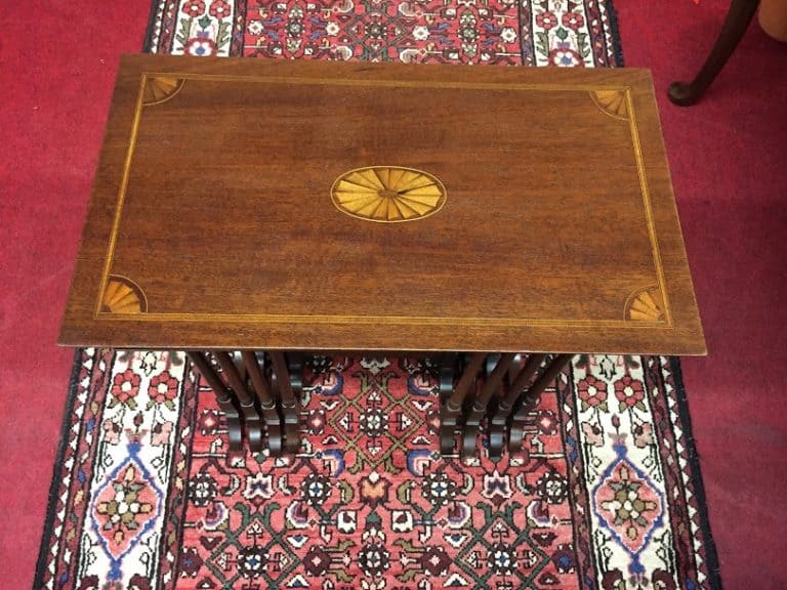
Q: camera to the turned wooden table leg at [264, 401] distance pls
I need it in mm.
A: 1292 mm
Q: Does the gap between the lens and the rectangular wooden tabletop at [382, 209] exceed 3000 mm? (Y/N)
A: N
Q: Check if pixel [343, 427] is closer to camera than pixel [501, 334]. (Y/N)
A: N
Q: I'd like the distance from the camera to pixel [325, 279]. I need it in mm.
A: 1103 mm
